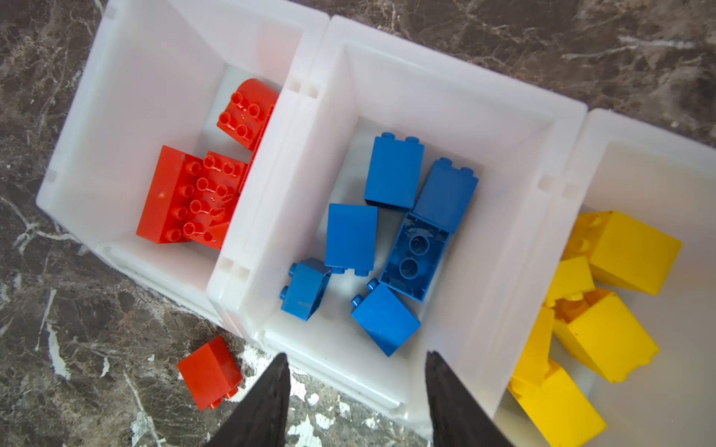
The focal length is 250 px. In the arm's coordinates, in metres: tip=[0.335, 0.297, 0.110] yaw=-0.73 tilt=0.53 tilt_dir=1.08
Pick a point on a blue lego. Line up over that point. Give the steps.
Blue lego: pixel (381, 314)
Going straight down, the gripper lands at: (369, 307)
Offset right in the picture ≈ 0.008 m
Offset up in the picture ≈ -0.005 m
Picture right, in the arm's axes = (cos(yaw), sin(yaw)) = (cos(-0.73), sin(-0.73)) = (0.745, -0.667)
Picture up, in the arm's axes = (-sin(yaw), cos(yaw)) = (0.667, 0.745)
Move = offset right × picture right + offset up × picture up = 0.008 × (0.745, -0.667) + (-0.005) × (0.667, 0.745) = (0.003, -0.009) m
Target = tip + move = (0.335, 0.297) + (0.003, -0.009) = (0.338, 0.288) m
Length of the move = √(0.003² + (-0.009)²) = 0.009 m
Lined up before moving (within 0.02 m)? 0.009 < 0.02, so yes
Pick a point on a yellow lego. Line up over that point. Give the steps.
Yellow lego: pixel (600, 332)
Going straight down, the gripper lands at: (369, 307)
Offset right in the picture ≈ 0.133 m
Offset up in the picture ≈ -0.006 m
Picture right, in the arm's axes = (cos(yaw), sin(yaw)) = (cos(-0.73), sin(-0.73)) = (0.745, -0.667)
Picture up, in the arm's axes = (-sin(yaw), cos(yaw)) = (0.667, 0.745)
Move = offset right × picture right + offset up × picture up = 0.133 × (0.745, -0.667) + (-0.006) × (0.667, 0.745) = (0.095, -0.093) m
Target = tip + move = (0.335, 0.297) + (0.095, -0.093) = (0.430, 0.204) m
Length of the move = √(0.095² + (-0.093)²) = 0.133 m
Lined up before moving (within 0.02 m)? 0.133 ≥ 0.02, so no
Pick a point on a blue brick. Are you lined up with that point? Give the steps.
Blue brick: pixel (351, 219)
Going straight down, the gripper lands at: (369, 307)
Offset right in the picture ≈ -0.010 m
Offset up in the picture ≈ 0.056 m
Picture right, in the arm's axes = (cos(yaw), sin(yaw)) = (cos(-0.73), sin(-0.73)) = (0.745, -0.667)
Picture up, in the arm's axes = (-sin(yaw), cos(yaw)) = (0.667, 0.745)
Move = offset right × picture right + offset up × picture up = -0.010 × (0.745, -0.667) + 0.056 × (0.667, 0.745) = (0.030, 0.048) m
Target = tip + move = (0.335, 0.297) + (0.030, 0.048) = (0.365, 0.345) m
Length of the move = √(0.030² + 0.048²) = 0.057 m
Lined up (within 0.02 m)? 0.057 ≥ 0.02, so no
